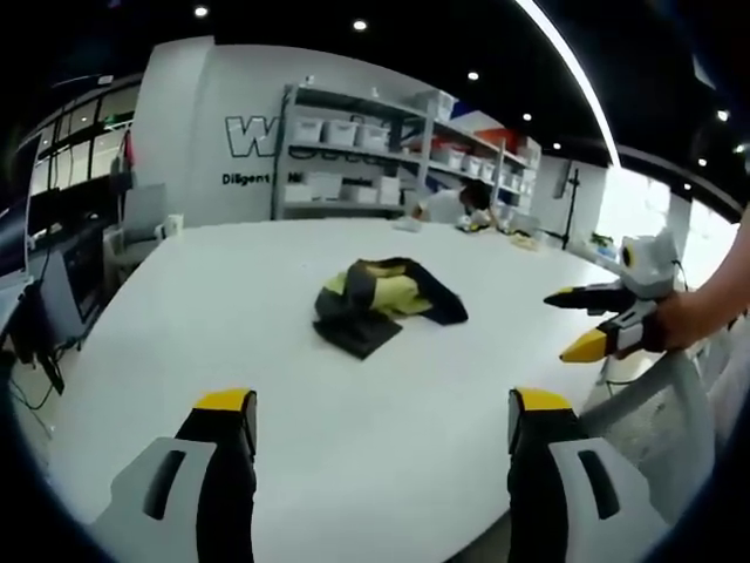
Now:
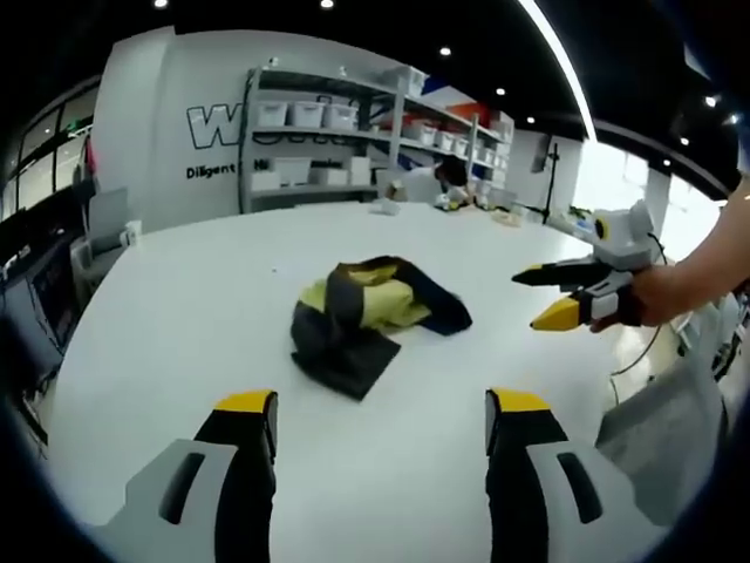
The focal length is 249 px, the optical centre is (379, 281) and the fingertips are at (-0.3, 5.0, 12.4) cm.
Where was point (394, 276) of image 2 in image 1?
[403, 273]
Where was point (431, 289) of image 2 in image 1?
[434, 286]
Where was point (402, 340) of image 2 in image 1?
[405, 324]
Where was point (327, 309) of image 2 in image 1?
[345, 291]
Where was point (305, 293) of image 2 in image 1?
[329, 282]
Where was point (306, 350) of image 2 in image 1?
[325, 318]
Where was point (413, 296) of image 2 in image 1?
[417, 289]
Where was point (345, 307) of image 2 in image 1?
[359, 290]
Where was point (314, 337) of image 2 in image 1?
[333, 309]
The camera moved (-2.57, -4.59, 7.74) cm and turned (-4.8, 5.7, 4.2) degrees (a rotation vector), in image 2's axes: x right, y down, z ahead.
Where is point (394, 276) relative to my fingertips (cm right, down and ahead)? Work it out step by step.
In image 1: (403, 273)
Lens distortion: small
With the camera's turn undone = (403, 273) rotated by (4.8, -5.7, -4.2) degrees = (377, 251)
Disparity in y = 251 − 276 = -25 px
Pixels from centre = 251 − 281 = -30 px
Depth = (focal length × move down − pixels from centre × move ahead) / disparity = (249 × (-4.59) − (-30) × 7.74) / (-25) = (-1142.91 − (-232.2)) / (-25) = -910.71 / (-25) = 36.4 cm
Right of the camera = (x − centre x) × depth / focal length = (394 − 379) × 36.4 / 249 = 2.2 cm
Down from the camera = (y − centre y) × depth / focal length = (276 − 281) × 36.4 / 249 = -0.7 cm
From the fingertips = (right, down, depth) − fingertips = (2.2, -0.7, 36.4) − (-0.3, 5.0, 12.4) = (2.5, -5.7, 24.0) cm
Is that point where the fingertips would close? no
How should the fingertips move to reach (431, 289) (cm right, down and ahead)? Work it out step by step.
In image 1: (434, 286)
Lens distortion: small
With the camera's turn undone = (434, 286) rotated by (4.8, -5.7, -4.2) degrees = (408, 262)
Disparity in y = 262 − 289 = -27 px
Pixels from centre = 262 − 281 = -19 px
Depth = (focal length × move down − pixels from centre × move ahead) / disparity = (249 × (-4.59) − (-19) × 7.74) / (-27) = (-1142.91 − (-147.06)) / (-27) = -995.85 / (-27) = 36.9 cm
Right of the camera = (x − centre x) × depth / focal length = (431 − 379) × 36.9 / 249 = 7.7 cm
Down from the camera = (y − centre y) × depth / focal length = (289 − 281) × 36.9 / 249 = 1.2 cm
From the fingertips = (right, down, depth) − fingertips = (7.7, 1.2, 36.9) − (-0.3, 5.0, 12.4) = (8.0, -3.8, 24.5) cm
Is that point where the fingertips would close? no
